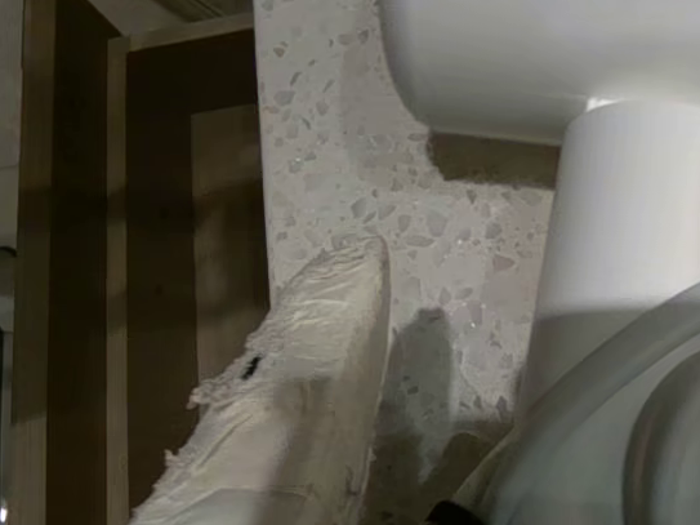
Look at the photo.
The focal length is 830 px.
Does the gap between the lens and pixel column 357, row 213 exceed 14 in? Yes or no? no
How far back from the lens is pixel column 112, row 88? 78.7 cm
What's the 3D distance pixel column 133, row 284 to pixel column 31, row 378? 12.8 cm
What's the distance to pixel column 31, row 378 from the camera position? 63.7 cm
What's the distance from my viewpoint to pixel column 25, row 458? 62.1 cm
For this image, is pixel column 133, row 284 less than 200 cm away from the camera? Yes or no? yes
